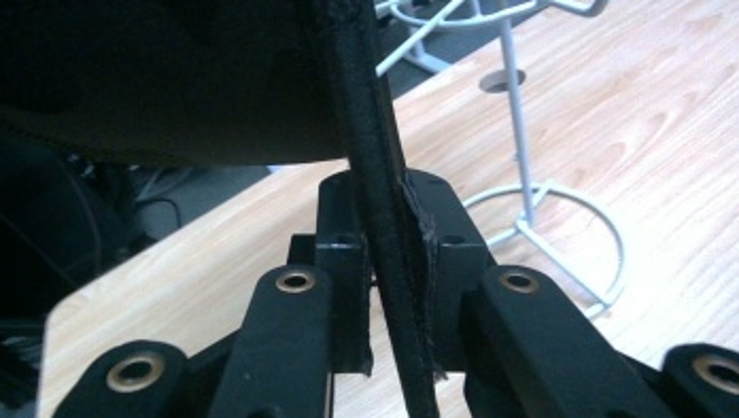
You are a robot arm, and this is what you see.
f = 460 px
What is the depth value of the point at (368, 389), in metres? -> It's about 0.300 metres away.
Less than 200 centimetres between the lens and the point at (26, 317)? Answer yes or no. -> Yes.
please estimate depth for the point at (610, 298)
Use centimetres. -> About 29.1 centimetres.
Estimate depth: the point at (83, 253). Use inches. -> Somewhere near 50.2 inches.
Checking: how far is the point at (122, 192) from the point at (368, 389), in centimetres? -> My estimate is 172.8 centimetres.
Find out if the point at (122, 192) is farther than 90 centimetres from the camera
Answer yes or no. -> Yes.
